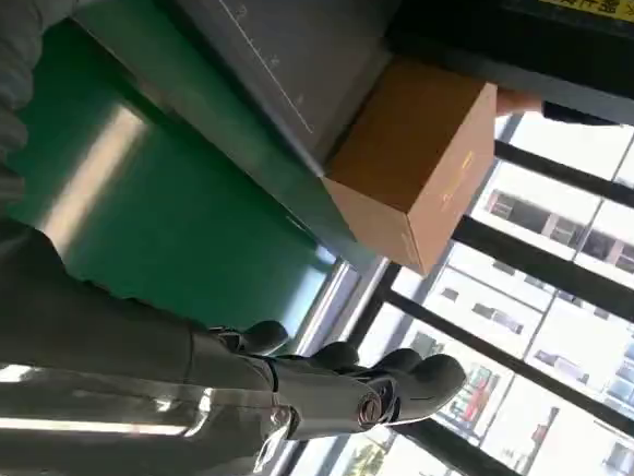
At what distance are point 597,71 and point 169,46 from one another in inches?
13.27

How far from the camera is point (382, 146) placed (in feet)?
1.651

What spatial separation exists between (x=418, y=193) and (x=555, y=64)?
0.563 ft

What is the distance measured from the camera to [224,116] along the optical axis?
0.385 meters

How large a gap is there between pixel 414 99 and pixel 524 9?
13.3cm

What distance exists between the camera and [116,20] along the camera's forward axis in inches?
11.02

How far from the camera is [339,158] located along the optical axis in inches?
20.31

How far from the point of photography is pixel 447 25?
0.438 metres

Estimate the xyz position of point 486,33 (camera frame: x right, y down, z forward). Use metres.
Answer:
(0.156, -0.188, 0.423)

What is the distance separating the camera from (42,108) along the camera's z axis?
1.038 feet

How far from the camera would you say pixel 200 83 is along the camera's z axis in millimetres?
351

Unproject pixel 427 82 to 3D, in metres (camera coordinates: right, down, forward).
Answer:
(0.118, -0.166, 0.496)

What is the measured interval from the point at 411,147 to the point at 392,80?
0.260ft

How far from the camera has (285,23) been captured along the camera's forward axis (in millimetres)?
341

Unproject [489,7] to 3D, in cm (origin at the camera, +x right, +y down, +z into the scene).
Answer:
(16.1, -21.5, 42.7)

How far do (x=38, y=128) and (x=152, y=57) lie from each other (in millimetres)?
90

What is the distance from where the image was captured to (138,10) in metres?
0.287
